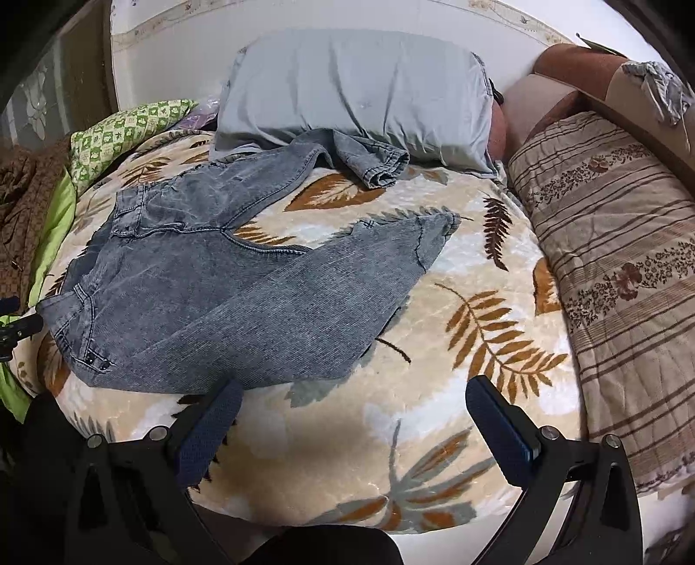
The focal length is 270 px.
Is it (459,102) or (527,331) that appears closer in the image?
(527,331)

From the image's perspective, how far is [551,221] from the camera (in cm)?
37.0

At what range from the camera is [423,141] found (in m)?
0.451

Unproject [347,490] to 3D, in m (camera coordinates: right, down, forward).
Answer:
(-0.003, 0.151, 0.171)

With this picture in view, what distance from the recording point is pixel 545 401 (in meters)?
0.211

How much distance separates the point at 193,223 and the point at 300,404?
285mm

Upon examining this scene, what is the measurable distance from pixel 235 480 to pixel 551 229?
0.557 m

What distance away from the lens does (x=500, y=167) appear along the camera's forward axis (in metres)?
0.550

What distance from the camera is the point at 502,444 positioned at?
0.239 feet

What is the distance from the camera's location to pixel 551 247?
0.354m

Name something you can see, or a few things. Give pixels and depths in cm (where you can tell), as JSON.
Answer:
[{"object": "leaf-patterned blanket", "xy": [434, 330], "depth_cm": 26.2}, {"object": "grey pillow", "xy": [356, 87], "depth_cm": 42.5}, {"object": "striped quilt", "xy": [616, 243]}]

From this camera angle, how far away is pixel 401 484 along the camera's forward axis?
0.576 feet

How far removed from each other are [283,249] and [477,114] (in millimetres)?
539

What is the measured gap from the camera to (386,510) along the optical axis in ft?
0.542

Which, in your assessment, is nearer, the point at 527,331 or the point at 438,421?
the point at 438,421

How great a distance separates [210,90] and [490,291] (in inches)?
40.01

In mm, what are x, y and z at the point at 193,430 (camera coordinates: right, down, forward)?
(-51, 43, 68)

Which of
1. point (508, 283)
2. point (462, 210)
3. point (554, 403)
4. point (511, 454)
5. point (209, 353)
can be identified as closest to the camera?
point (511, 454)
